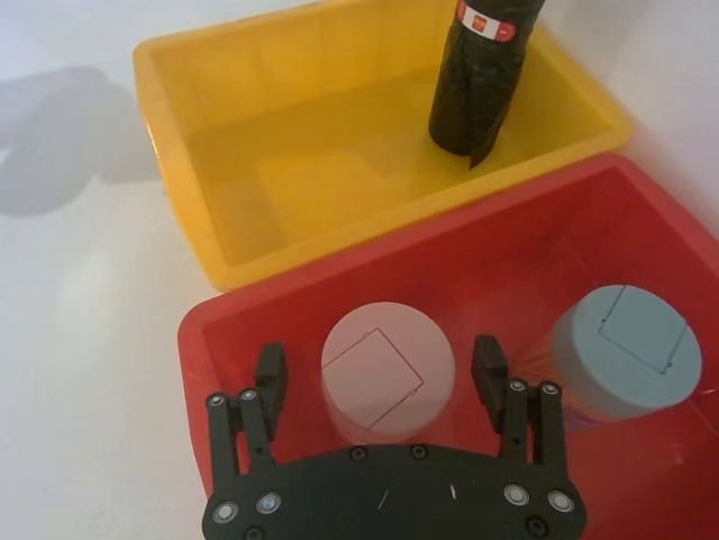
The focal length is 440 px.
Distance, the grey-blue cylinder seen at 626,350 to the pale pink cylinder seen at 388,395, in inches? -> 3.6 inches
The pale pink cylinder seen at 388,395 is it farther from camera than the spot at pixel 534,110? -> no
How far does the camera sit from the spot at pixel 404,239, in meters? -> 0.199 meters
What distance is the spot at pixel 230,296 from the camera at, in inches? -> 7.2 inches
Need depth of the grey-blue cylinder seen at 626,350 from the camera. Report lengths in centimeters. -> 16.3 centimeters
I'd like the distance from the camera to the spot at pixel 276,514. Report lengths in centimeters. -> 10.3 centimeters
